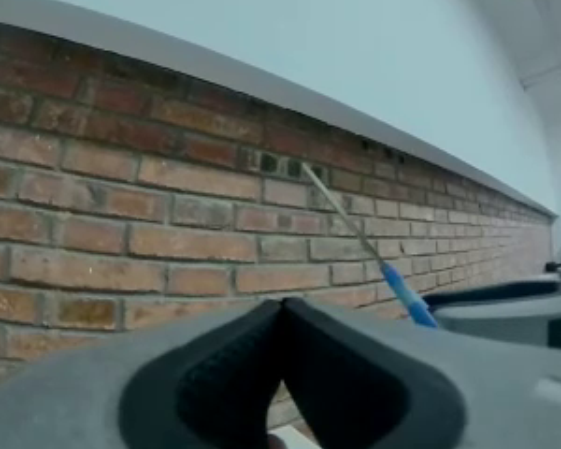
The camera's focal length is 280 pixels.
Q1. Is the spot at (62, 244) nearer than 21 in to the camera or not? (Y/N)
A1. Y

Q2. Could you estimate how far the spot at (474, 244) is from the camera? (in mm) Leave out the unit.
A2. 1212

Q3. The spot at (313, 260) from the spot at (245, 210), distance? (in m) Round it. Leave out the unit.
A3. 0.20

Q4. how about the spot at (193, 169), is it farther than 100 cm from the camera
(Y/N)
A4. N

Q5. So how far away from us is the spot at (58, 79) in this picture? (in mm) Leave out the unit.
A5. 351

